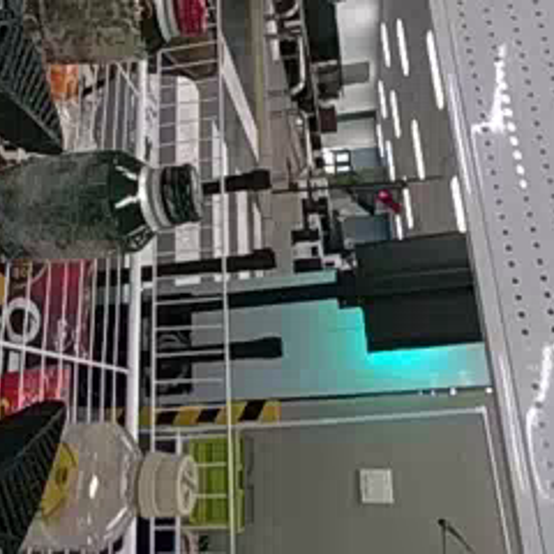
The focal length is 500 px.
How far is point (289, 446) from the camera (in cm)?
195.8
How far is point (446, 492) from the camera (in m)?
1.78
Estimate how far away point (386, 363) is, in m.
2.05
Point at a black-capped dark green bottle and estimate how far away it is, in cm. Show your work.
Pixel: (61, 204)
Edges: (95, 151), (95, 257)
Apparent size = 257 - 151 = 106 px
Physical size ≈ 6.6 cm
Depth = focal length × physical size / apparent size = 500 × 6.6 / 106 = 31.1 cm
